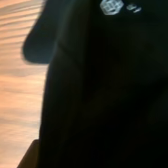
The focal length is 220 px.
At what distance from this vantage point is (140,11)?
11.21 inches

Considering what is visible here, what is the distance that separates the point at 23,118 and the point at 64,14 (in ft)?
0.57

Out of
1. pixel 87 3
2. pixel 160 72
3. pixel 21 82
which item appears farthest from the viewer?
pixel 21 82

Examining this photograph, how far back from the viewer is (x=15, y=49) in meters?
0.31

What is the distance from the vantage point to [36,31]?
0.30 meters

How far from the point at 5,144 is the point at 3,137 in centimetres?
1.3

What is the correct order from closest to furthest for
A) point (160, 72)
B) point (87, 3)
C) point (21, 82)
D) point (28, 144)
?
point (87, 3)
point (160, 72)
point (21, 82)
point (28, 144)

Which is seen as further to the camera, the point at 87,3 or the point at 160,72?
the point at 160,72

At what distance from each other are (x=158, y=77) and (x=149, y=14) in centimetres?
8.1

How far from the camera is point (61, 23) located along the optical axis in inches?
11.46

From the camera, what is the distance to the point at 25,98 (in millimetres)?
332

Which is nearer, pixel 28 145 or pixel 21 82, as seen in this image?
pixel 21 82

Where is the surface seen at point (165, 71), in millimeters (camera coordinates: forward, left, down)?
(302, -102, -17)

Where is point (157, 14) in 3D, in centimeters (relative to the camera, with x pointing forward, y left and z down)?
(28.4, -8.8, -8.6)

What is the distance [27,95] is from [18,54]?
64 mm

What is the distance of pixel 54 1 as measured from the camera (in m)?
0.28

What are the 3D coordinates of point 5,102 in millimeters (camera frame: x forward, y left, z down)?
(338, 124, 30)

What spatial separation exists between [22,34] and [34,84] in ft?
0.25

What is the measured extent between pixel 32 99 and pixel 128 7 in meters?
0.18

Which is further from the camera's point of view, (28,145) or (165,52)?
(28,145)

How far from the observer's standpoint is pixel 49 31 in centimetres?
29.6

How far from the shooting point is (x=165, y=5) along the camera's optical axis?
277 mm

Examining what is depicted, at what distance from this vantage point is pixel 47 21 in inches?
11.49
